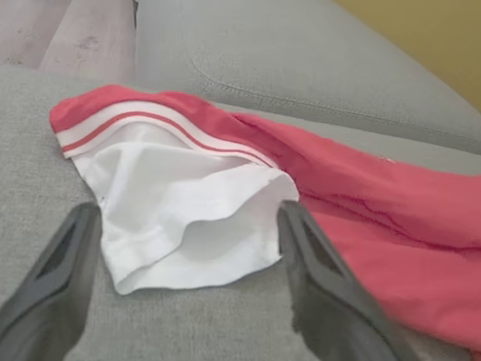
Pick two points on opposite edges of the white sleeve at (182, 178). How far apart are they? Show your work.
True size ≈ 11.3 cm
Endpoints: (152, 100), (223, 285)
Size in pixels = √((223 - 152)² + (285 - 100)²) = 198 px
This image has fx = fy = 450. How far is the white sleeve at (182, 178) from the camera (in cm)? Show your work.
Distance from the camera = focal length · true size / size in pixels = 450 · 11.3 / 198 = 25.7 cm
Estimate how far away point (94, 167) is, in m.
0.258
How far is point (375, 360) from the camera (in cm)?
6.7
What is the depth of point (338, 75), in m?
0.670
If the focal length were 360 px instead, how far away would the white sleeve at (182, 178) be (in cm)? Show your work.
Distance from the camera = focal length · true size / size in pixels = 360 · 11.3 / 198 = 20.5 cm
